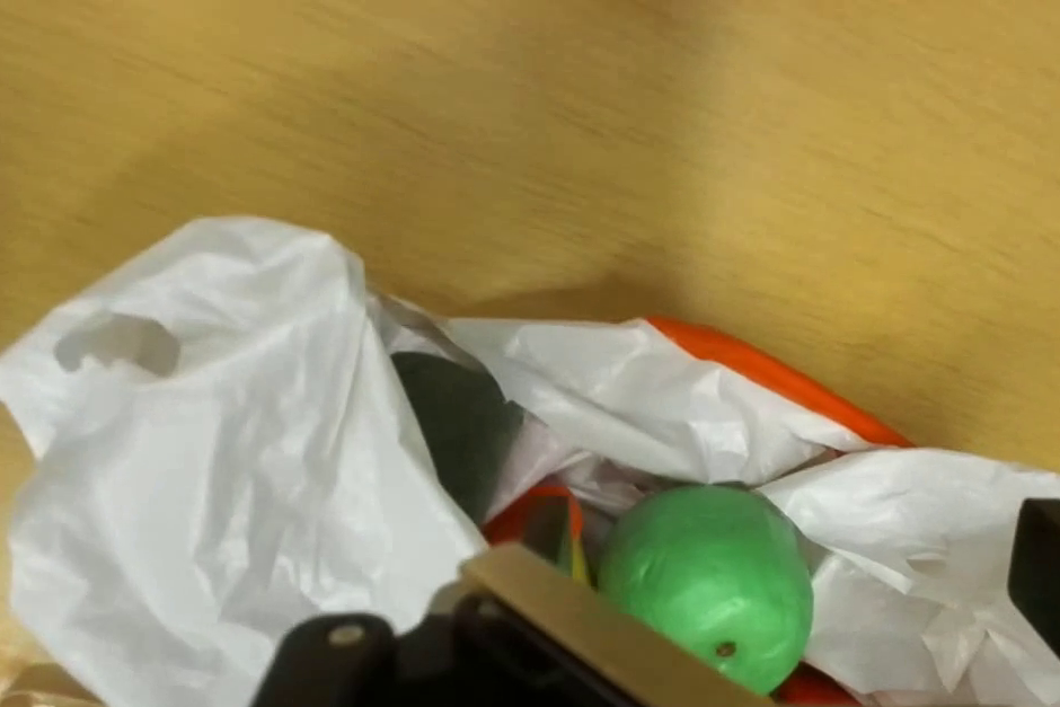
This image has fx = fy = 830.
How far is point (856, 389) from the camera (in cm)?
35.1
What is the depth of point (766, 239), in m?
0.324
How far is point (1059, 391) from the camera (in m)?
0.372
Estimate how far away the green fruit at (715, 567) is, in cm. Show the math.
Real size ≈ 7.5 cm
Endpoints: (628, 512), (810, 628)
Size in pixels = sqrt((810 - 628)^2 + (628 - 512)^2) = 216 px
Depth = focal length * real size / size in pixels = 830 * 7.5 / 216 = 28.8 cm
